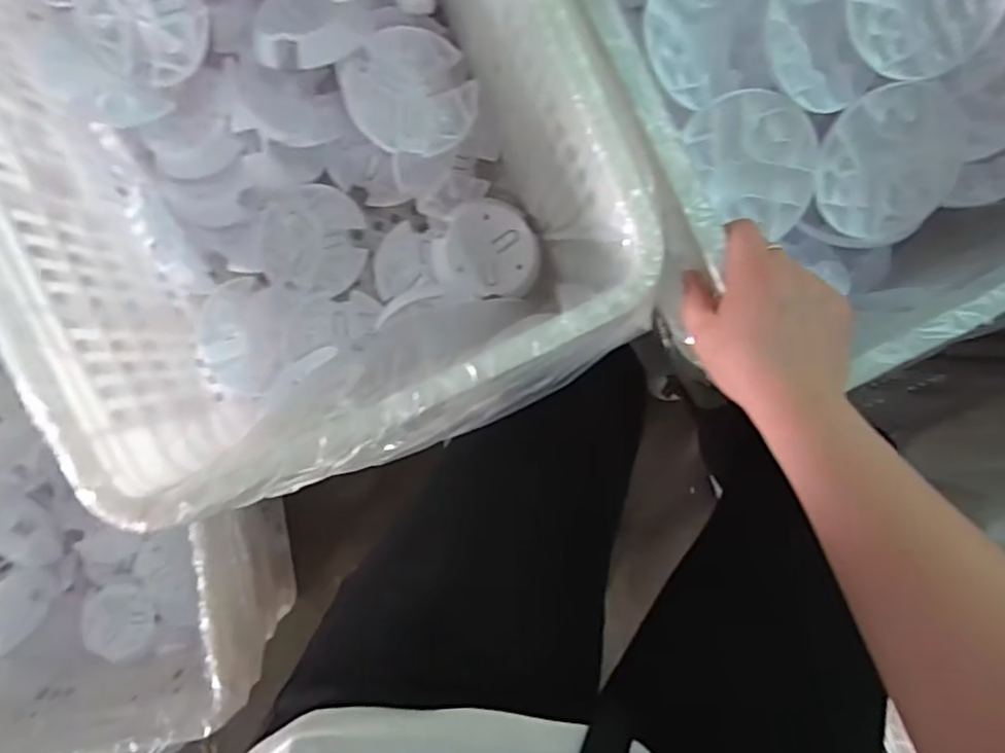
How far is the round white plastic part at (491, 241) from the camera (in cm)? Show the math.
Edges: (430, 248), (539, 248)
True span ~ 10.3 cm
Apparent span = 539 - 430 = 109 px
Focal length ~ 680 px
Distance = focal length * true span / apparent span = 680 * 10.3 / 109 = 64.3 cm
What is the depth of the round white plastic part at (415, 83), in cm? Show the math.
Edges: (340, 91), (477, 91)
True span ~ 11.3 cm
Apparent span = 477 - 340 = 137 px
Distance = focal length * true span / apparent span = 680 * 11.3 / 137 = 56.1 cm
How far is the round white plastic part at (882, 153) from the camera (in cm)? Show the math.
Edges: (893, 82), (892, 243)
True span ~ 11.6 cm
Apparent span = sqrt((893 - 892)**2 + (243 - 82)**2) = 161 px
Distance = focal length * true span / apparent span = 680 * 11.6 / 161 = 49.0 cm
